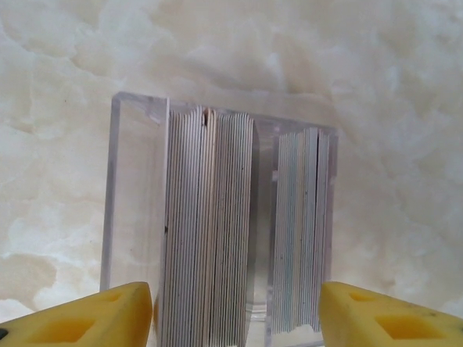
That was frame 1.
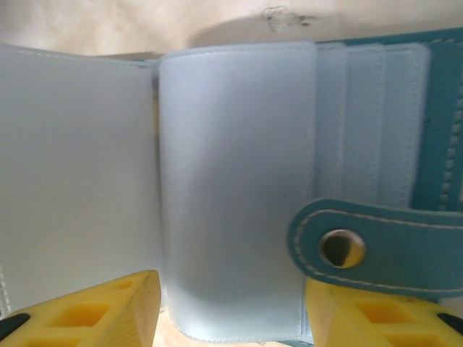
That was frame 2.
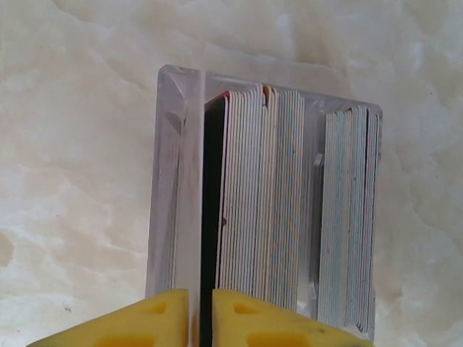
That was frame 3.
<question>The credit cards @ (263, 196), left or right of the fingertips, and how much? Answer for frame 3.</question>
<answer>right by 1.9 cm</answer>
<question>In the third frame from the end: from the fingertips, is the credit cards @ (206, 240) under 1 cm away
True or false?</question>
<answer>false</answer>
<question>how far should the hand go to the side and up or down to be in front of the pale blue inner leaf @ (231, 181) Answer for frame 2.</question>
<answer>left by 0.1 cm, then up by 3.6 cm</answer>
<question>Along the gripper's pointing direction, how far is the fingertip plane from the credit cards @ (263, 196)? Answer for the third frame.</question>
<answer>about 3.2 cm</answer>
